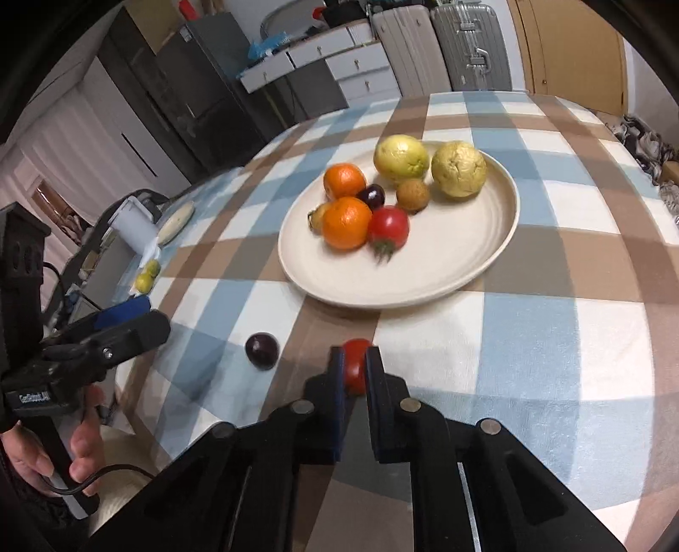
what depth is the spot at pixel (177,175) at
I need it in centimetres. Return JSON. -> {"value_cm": 226.9}
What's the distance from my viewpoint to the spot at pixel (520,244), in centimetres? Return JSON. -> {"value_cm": 15.8}
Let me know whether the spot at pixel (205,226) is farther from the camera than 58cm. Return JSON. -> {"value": false}
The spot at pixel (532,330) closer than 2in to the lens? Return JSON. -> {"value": false}
